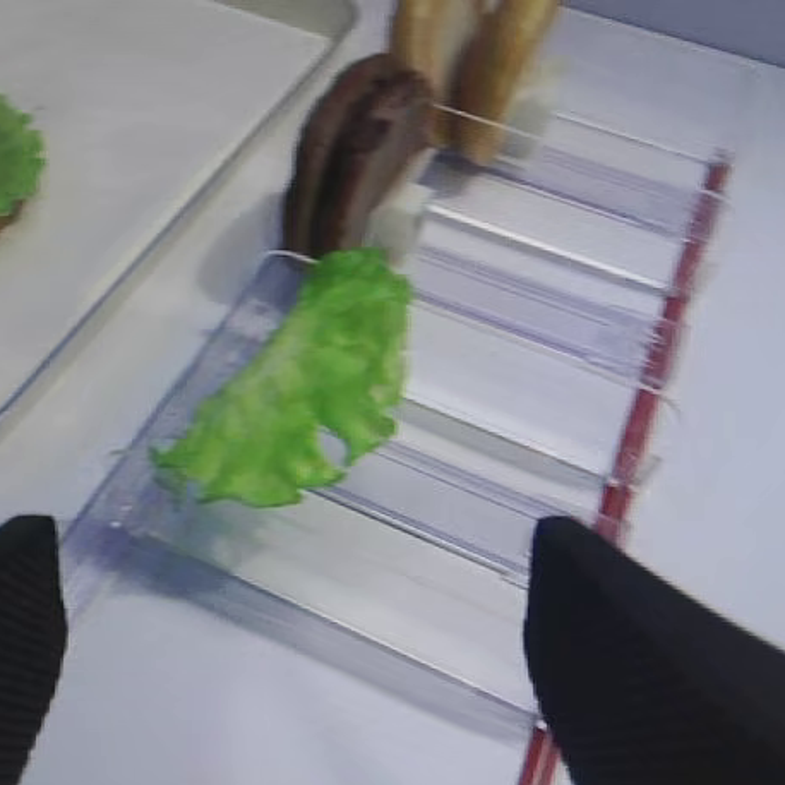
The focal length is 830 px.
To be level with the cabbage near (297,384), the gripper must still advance 14.9 centimeters.
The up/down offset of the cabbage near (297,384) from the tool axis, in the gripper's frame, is 3.2 centimeters down.
